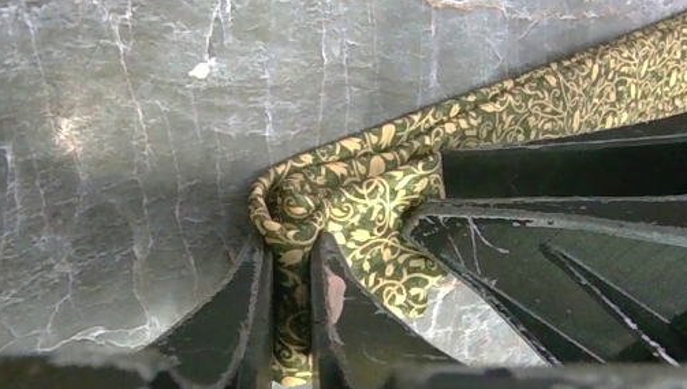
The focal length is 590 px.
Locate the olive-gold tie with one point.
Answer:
(369, 187)

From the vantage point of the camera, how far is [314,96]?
15.8cm

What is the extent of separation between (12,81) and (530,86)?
0.542 ft

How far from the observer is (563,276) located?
6.06 inches

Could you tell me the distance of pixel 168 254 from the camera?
5.47 inches

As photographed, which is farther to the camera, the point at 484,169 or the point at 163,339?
the point at 484,169

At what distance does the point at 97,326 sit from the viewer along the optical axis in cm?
13.1

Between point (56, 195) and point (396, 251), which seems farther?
point (396, 251)

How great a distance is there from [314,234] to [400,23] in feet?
0.231

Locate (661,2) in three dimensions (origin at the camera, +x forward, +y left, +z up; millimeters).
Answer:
(281, -147, 90)

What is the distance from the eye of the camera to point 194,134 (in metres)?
0.137

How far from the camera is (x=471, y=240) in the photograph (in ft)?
0.518

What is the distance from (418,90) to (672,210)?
0.078 metres

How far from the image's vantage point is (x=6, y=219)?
0.370 feet

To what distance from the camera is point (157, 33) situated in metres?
0.125

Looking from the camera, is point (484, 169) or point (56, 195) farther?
point (484, 169)

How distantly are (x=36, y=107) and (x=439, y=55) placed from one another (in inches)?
4.75

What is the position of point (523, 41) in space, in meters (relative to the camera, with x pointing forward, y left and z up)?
(0.216, -0.065, 0.055)
